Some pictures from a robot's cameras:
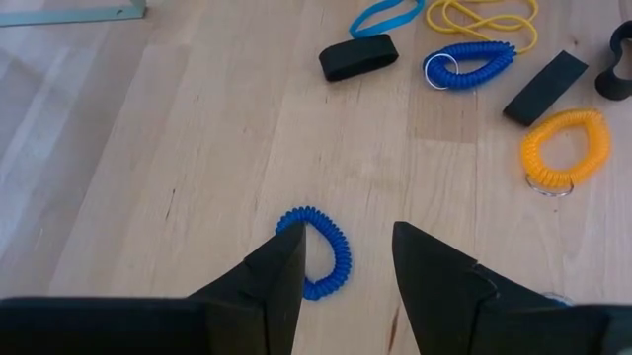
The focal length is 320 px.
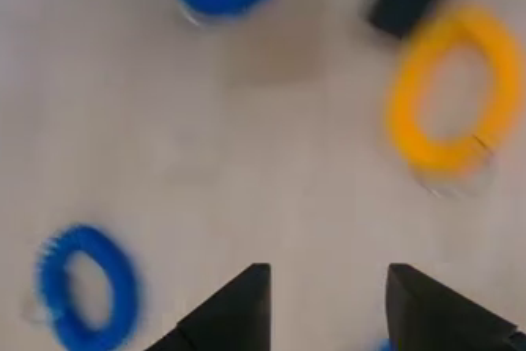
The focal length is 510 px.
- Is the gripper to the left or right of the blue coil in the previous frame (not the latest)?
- left
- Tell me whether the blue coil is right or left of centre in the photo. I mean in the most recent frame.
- left
